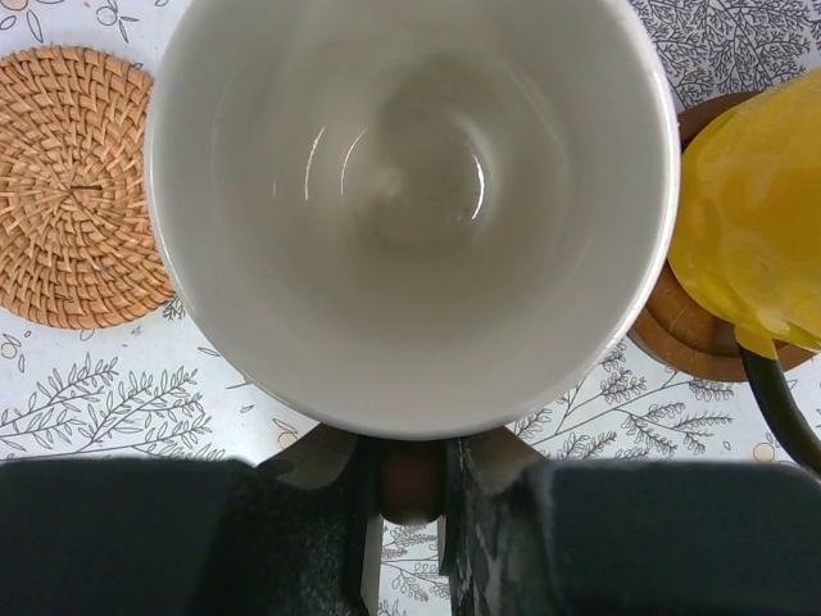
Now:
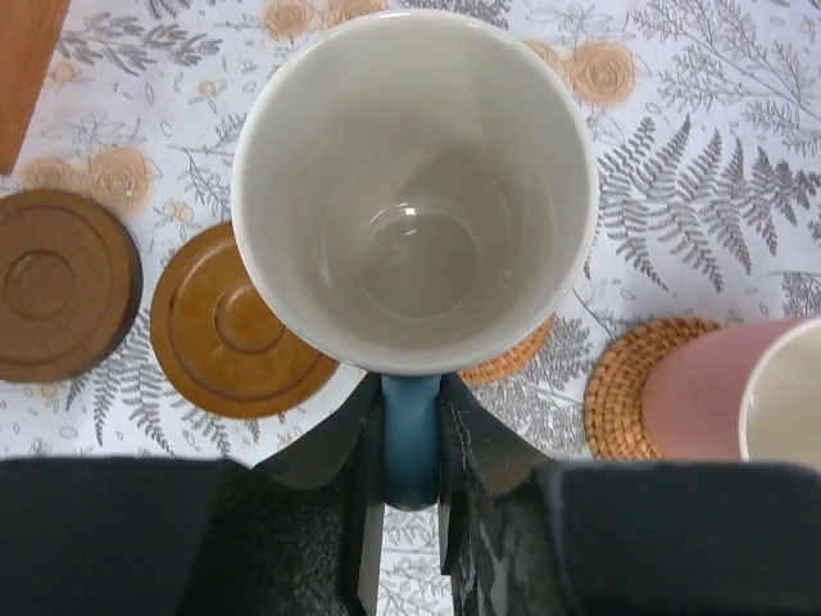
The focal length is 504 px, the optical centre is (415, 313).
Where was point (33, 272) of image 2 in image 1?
out of view
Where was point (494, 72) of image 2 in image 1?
out of view
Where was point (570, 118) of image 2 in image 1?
moved
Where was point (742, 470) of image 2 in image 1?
on the gripper
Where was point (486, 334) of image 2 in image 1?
moved
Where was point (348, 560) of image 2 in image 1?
on the gripper
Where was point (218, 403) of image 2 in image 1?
out of view
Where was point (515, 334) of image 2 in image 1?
moved
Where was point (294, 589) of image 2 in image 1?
on the gripper
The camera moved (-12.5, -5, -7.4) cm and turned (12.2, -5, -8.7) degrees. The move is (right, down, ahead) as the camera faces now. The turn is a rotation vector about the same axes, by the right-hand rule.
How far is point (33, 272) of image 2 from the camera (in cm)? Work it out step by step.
Same point in image 1: out of view, so can't triangulate
Depth ≈ 27.9 cm
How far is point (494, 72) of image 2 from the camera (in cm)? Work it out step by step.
Same point in image 1: out of view, so can't triangulate
Depth ≈ 11.6 cm
